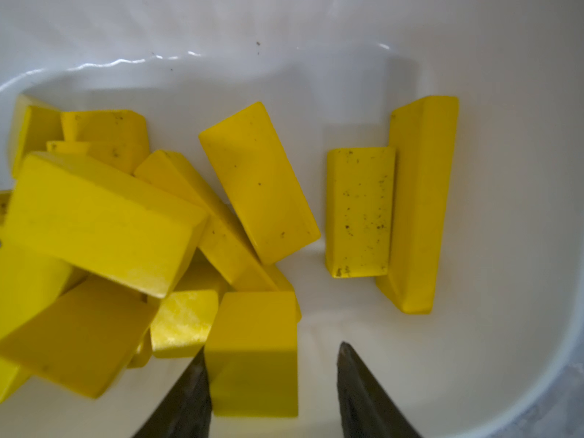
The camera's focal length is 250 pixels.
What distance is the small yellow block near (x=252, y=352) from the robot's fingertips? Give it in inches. 0.9 inches.
